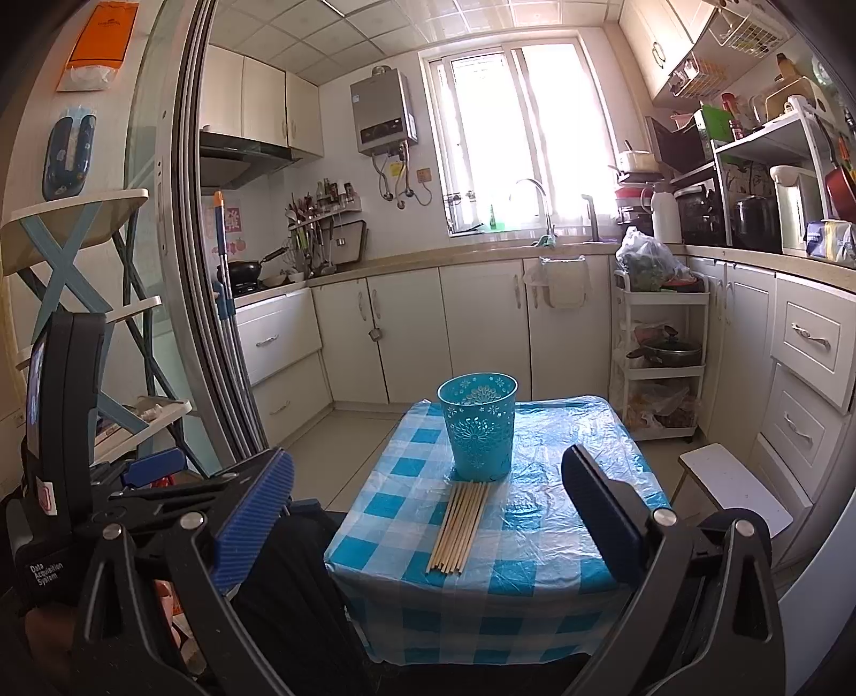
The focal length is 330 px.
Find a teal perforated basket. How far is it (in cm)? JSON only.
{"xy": [480, 455], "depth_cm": 51.1}
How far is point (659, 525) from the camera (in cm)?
6.3
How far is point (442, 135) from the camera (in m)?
1.700
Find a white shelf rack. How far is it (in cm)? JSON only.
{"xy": [625, 300], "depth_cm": 97.8}
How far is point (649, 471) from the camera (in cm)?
43.8
